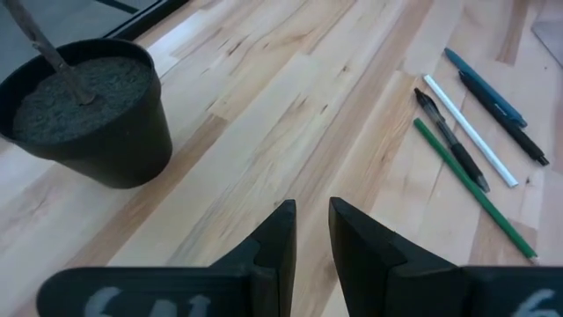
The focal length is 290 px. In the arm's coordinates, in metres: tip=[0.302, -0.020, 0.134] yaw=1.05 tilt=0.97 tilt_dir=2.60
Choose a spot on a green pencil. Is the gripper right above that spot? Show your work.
Green pencil: pixel (515, 237)
Spot straight below the gripper: (293, 291)
Error right in the picture ~ 0.192 m
Error up in the picture ~ 0.041 m
Picture right, in the arm's axes = (cos(yaw), sin(yaw)) = (cos(1.05), sin(1.05)) = (0.498, 0.867)
Picture up, in the arm's axes = (-sin(yaw), cos(yaw)) = (-0.867, 0.498)
Move = error right * picture right + error up * picture up = 0.192 * (0.498, 0.867) + 0.041 * (-0.867, 0.498) = (0.060, 0.187) m
New position = tip + move = (0.302, -0.020) + (0.060, 0.187) = (0.362, 0.167) m
Distance to move = sqrt(0.060**2 + 0.187**2) = 0.196 m
Lined up (within 0.02 m)? 0.196 >= 0.02, so no
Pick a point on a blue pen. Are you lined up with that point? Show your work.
Blue pen: pixel (511, 114)
Spot straight below the gripper: (293, 291)
Error right in the picture ~ 0.246 m
Error up in the picture ~ 0.179 m
Picture right, in the arm's axes = (cos(yaw), sin(yaw)) = (cos(1.05), sin(1.05)) = (0.498, 0.867)
Picture up, in the arm's axes = (-sin(yaw), cos(yaw)) = (-0.867, 0.498)
Move = error right * picture right + error up * picture up = 0.246 * (0.498, 0.867) + 0.179 * (-0.867, 0.498) = (-0.033, 0.302) m
New position = tip + move = (0.302, -0.020) + (-0.033, 0.302) = (0.269, 0.282) m
Distance to move = sqrt((-0.033)**2 + 0.302**2) = 0.304 m
Lined up (within 0.02 m)? 0.304 >= 0.02, so no
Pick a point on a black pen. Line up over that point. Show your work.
Black pen: pixel (425, 100)
Spot straight below the gripper: (293, 291)
Error right in the picture ~ 0.156 m
Error up in the picture ~ 0.202 m
Picture right, in the arm's axes = (cos(yaw), sin(yaw)) = (cos(1.05), sin(1.05)) = (0.498, 0.867)
Picture up, in the arm's axes = (-sin(yaw), cos(yaw)) = (-0.867, 0.498)
Move = error right * picture right + error up * picture up = 0.156 * (0.498, 0.867) + 0.202 * (-0.867, 0.498) = (-0.097, 0.236) m
New position = tip + move = (0.302, -0.020) + (-0.097, 0.236) = (0.205, 0.216) m
Distance to move = sqrt((-0.097)**2 + 0.236**2) = 0.255 m
Lined up to begin with (within 0.02 m)? 0.255 >= 0.02, so no
